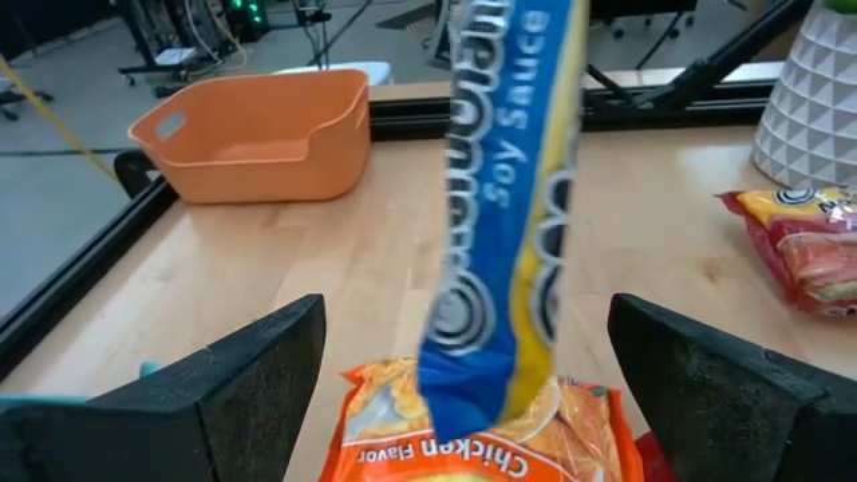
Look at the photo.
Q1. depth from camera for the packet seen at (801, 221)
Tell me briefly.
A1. 272 millimetres or so.

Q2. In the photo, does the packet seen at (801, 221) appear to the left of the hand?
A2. no

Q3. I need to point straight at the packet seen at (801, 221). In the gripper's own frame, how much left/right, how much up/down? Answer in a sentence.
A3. Shift 223 millimetres to the right and 23 millimetres down.

